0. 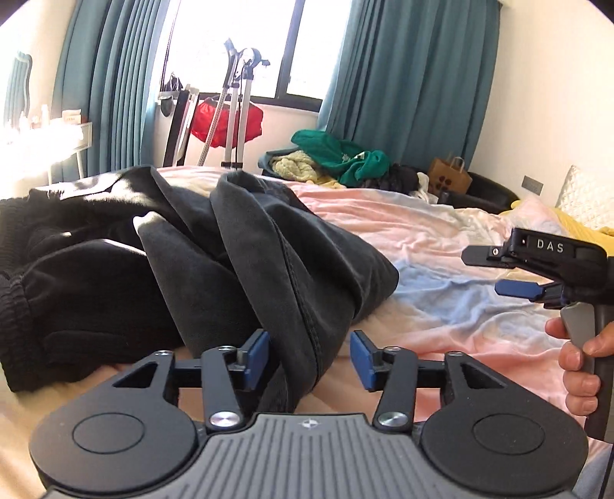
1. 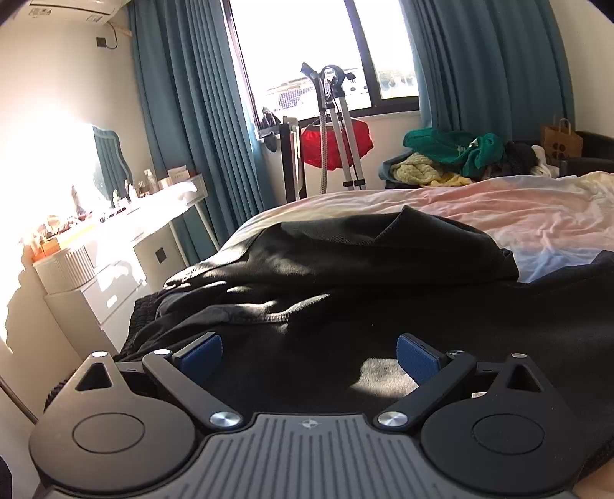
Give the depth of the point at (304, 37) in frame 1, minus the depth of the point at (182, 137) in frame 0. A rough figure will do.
0.5 m
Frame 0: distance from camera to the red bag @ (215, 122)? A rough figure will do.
1.1 m
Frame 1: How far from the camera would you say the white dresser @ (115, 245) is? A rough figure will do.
1.0 m
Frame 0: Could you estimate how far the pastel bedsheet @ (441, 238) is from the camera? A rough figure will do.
0.7 m
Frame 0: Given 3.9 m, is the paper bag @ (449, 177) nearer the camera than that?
Yes
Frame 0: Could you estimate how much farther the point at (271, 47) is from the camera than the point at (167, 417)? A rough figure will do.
1.5 m
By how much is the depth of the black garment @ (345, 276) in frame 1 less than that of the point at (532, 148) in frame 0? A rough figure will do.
1.1 m
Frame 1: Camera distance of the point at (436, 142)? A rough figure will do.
1.4 m
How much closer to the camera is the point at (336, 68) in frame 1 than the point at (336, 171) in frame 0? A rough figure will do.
0.6 m
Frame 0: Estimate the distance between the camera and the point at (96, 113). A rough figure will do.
1.2 m
